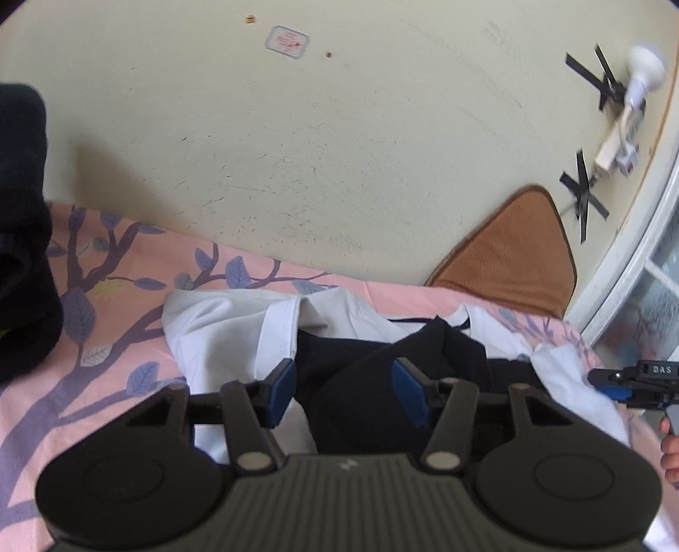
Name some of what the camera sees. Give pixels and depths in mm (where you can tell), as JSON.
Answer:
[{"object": "pink tree-print sheet", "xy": [83, 340], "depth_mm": 143}, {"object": "cream wall", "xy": [340, 147], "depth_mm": 282}, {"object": "white lamp", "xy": [640, 78]}]

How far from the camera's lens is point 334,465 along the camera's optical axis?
0.186 feet

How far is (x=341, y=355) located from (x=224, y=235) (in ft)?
0.572

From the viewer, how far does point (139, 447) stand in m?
0.055

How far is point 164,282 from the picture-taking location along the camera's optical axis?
223 millimetres

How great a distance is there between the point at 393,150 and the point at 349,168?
48mm

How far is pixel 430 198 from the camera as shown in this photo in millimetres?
339

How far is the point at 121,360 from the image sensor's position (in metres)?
0.147

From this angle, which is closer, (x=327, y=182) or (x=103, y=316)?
(x=103, y=316)

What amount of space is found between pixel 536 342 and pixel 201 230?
45.0cm

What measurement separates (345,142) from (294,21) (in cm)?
12.6

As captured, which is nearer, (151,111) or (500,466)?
(500,466)

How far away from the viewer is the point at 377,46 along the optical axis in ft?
0.765

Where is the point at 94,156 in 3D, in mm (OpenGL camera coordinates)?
(-222, 111, -211)

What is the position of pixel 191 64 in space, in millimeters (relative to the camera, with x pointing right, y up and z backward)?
(-123, 177, -201)

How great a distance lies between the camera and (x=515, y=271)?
0.425 meters

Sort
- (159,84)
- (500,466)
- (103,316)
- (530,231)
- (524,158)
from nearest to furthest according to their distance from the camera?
1. (500,466)
2. (103,316)
3. (159,84)
4. (524,158)
5. (530,231)

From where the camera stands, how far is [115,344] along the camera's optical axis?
154 millimetres
